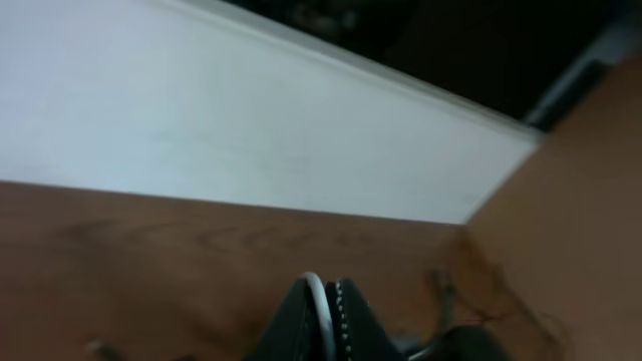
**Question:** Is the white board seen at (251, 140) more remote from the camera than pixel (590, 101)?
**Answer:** No

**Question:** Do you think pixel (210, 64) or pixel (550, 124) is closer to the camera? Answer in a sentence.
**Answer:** I'd say pixel (210, 64).

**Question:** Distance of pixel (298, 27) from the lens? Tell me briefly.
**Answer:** 606 mm or so.

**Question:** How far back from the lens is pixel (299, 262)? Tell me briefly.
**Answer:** Estimated at 686 mm.

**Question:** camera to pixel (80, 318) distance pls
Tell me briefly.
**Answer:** About 434 mm.

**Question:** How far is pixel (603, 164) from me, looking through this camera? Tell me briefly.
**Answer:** Maybe 806 mm.

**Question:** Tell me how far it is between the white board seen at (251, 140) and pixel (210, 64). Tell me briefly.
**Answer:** Roughly 164 mm.

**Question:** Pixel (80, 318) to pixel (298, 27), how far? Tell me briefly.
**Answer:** ~575 mm

